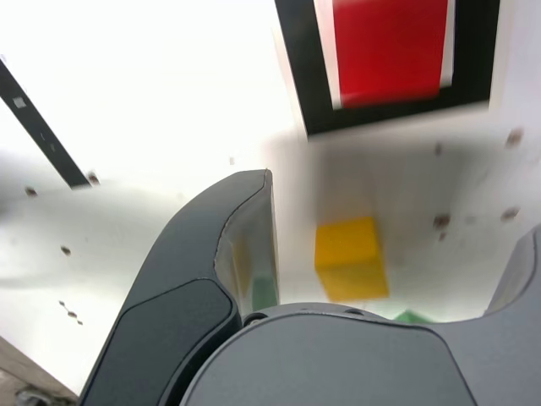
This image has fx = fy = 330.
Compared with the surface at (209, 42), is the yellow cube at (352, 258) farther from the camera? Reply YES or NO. YES
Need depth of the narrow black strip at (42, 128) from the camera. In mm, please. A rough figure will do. 225 millimetres
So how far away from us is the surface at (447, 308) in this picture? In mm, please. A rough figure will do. 274 millimetres
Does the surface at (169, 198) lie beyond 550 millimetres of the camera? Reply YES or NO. NO
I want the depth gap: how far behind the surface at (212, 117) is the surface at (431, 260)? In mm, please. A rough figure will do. 43 millimetres
